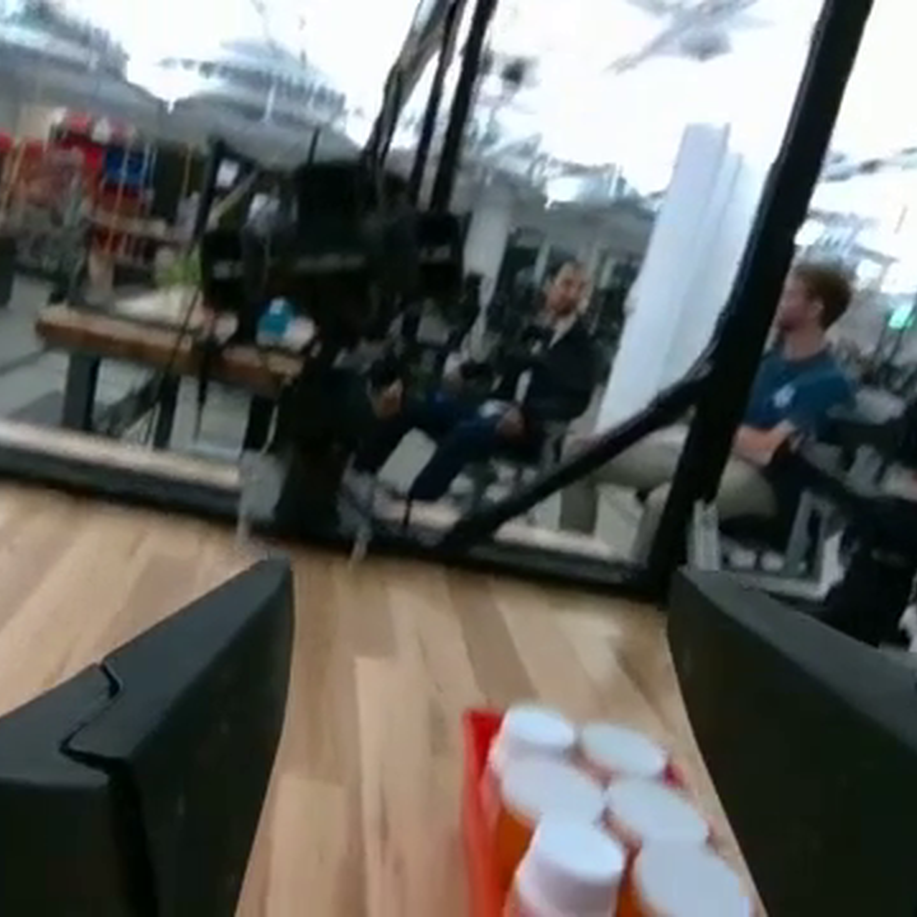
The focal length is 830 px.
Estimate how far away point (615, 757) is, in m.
0.387
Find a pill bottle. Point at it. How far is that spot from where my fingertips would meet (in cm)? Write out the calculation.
Where the fingertips would meet: at (495, 610), depth: about 11.0 cm
Pill bottle: at (569, 877), depth: about 31.0 cm
Ahead = object depth - fingertip depth = 31.0 - 11.0 = 20.0 cm
Right of the fingertips: about 4.7 cm
Down from the fingertips: about 13.6 cm
Straight-line distance = sqrt(ahead^2 + right^2 + down^2) = sqrt(20.0^2 + 4.7^2 + 13.6^2) = 24.6 cm
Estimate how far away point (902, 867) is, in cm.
6.4
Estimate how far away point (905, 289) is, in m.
4.360
